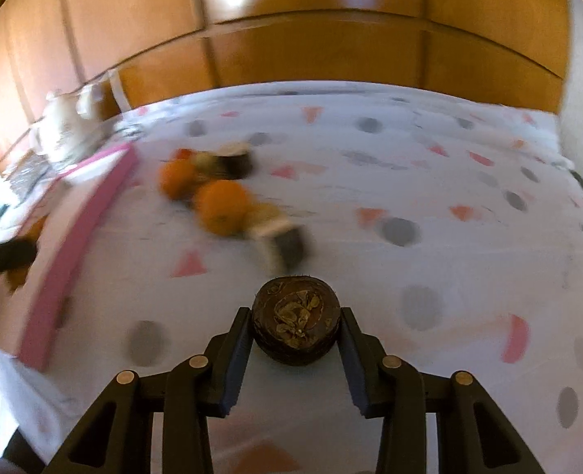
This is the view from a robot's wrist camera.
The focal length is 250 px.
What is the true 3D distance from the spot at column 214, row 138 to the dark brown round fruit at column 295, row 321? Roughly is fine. 11 inches
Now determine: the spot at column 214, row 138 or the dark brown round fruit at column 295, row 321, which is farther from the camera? the spot at column 214, row 138
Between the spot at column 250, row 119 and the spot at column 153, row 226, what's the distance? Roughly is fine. 7 inches
